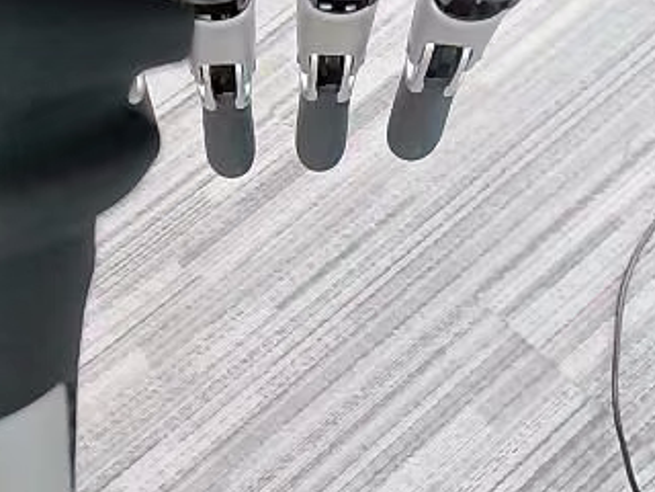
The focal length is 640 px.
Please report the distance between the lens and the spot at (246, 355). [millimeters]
635 millimeters

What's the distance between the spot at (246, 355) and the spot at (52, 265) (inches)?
23.1 inches

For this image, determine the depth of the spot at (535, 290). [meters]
0.696 meters

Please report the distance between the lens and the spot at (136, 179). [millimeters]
67 millimeters

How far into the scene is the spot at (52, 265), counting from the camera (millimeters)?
60 millimeters

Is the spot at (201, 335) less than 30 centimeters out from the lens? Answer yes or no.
no

